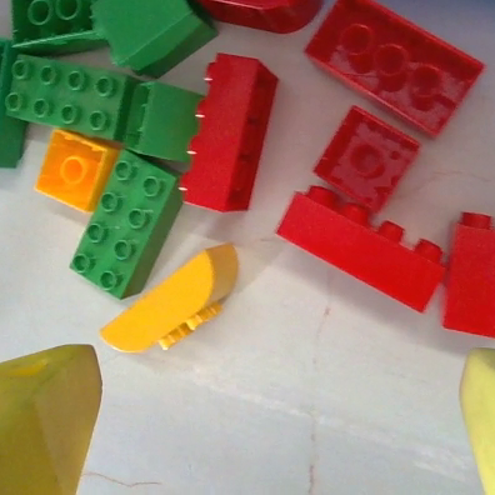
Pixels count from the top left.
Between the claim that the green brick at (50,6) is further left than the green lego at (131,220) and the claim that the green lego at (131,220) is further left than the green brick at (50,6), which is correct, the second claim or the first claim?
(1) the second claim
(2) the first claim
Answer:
2
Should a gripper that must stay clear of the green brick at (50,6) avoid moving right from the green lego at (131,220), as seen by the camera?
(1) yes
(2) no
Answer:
2
